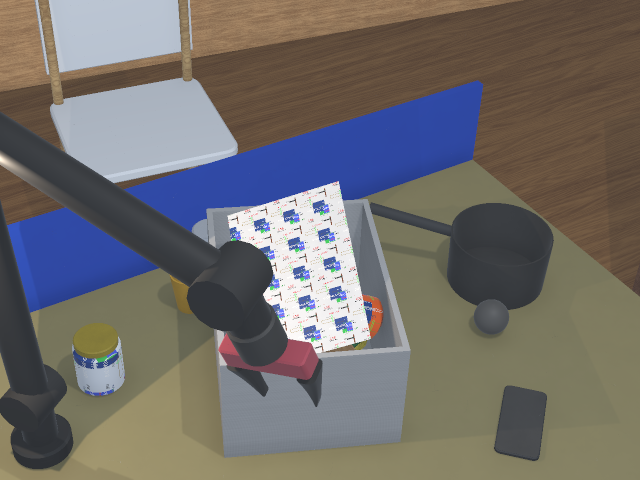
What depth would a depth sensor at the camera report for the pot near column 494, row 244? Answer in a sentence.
It's roughly 2.20 metres from the lens.

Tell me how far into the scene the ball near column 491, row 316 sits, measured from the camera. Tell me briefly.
1.96 metres from the camera.

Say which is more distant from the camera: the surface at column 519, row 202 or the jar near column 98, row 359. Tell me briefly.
The surface at column 519, row 202, I'd say.

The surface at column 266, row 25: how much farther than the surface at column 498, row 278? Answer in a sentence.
My estimate is 2.16 metres.

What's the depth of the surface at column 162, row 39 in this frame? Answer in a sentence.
Its depth is about 2.99 metres.

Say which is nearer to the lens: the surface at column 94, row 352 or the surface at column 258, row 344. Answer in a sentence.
The surface at column 258, row 344 is nearer the lens.

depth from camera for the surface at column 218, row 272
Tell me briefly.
Estimated at 1.22 metres.

